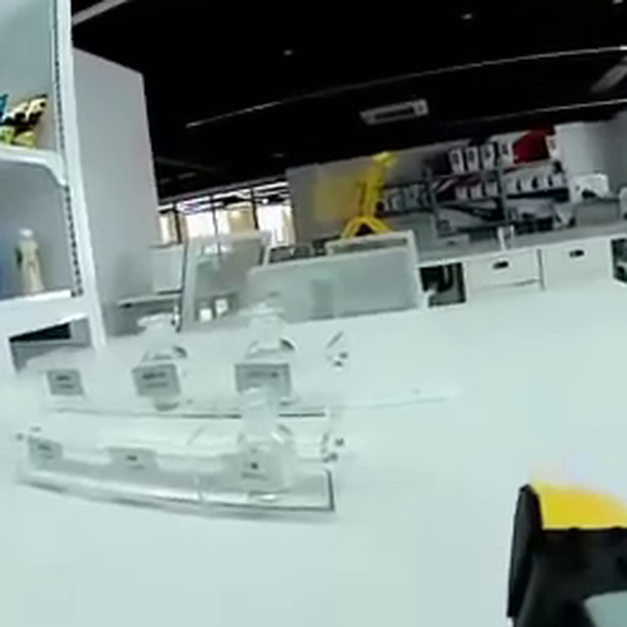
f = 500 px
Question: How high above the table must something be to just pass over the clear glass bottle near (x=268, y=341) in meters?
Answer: It reaches 0.149 meters.

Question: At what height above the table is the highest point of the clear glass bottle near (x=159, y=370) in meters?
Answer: It reaches 0.147 meters.

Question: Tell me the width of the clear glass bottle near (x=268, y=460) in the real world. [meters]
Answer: 0.045 meters or so.

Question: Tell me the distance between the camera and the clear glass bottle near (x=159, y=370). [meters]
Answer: About 0.454 meters.

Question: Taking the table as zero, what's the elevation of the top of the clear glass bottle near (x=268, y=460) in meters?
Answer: Its top is 0.083 meters up.

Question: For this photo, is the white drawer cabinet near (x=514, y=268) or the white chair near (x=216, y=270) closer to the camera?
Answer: It looks like the white chair is nearer.

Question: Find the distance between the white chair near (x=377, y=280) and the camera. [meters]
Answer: The depth is 1.240 meters.

